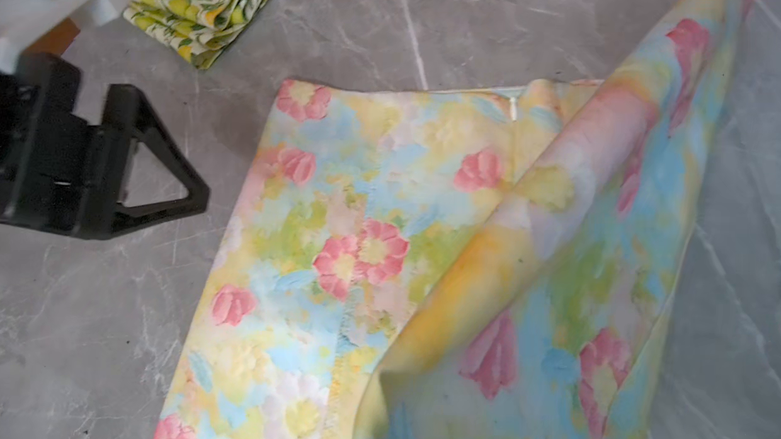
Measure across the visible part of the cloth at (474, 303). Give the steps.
Actual size ≈ 29.6 cm
Edge pixels: (221, 245), (662, 346)
Size in the image = √((662 - 221)² + (346 - 245)²) = 452 px
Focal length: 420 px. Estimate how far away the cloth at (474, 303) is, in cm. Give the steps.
Depth = focal length · actual size / size in the image = 420 · 29.6 / 452 = 27.5 cm
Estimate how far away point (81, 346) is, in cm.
32.8
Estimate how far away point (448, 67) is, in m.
0.339
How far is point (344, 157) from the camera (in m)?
0.332
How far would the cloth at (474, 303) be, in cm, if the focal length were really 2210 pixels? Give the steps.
Depth = focal length · actual size / size in the image = 2210 · 29.6 / 452 = 144.7 cm
